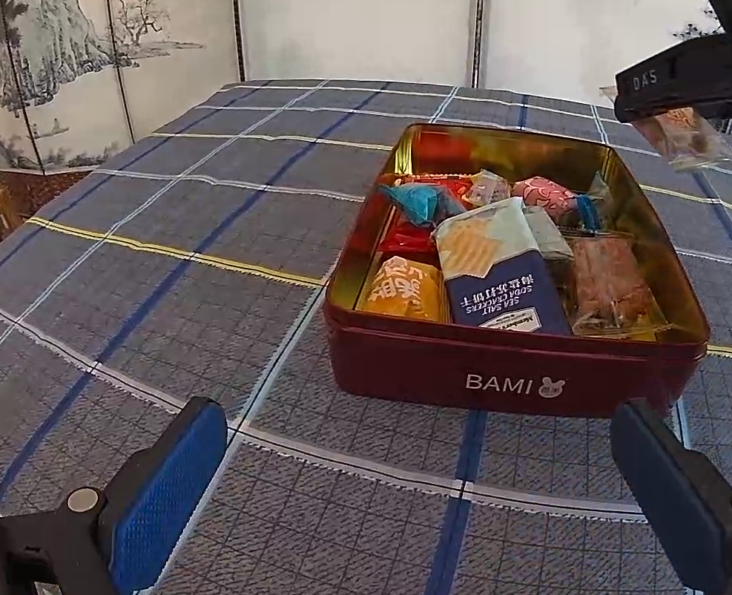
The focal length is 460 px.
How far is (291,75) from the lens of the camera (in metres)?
0.86

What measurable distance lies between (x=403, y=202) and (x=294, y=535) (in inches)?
7.82

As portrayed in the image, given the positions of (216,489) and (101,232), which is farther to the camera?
(101,232)

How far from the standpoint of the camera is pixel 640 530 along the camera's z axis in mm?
147

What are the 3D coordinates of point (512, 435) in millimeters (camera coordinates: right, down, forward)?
(65, 63, 193)

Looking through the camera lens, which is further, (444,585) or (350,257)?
(350,257)

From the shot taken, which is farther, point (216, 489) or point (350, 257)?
point (350, 257)

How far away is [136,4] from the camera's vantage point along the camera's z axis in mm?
885

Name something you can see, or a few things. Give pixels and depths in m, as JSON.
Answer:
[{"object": "blue cracker pack", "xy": [499, 277], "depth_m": 0.229}, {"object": "table", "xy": [124, 285], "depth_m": 0.289}]

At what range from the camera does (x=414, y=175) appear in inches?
14.76

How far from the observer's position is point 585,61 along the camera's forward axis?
0.66 metres

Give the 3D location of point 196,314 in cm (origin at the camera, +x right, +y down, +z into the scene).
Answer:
(-10.3, 1.1, 26.4)

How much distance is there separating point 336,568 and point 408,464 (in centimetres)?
5.6

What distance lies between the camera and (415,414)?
20.6cm

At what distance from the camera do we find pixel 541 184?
1.037 ft

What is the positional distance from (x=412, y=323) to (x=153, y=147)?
468mm

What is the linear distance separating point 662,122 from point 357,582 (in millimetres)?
270

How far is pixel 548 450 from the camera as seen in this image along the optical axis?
0.18 meters
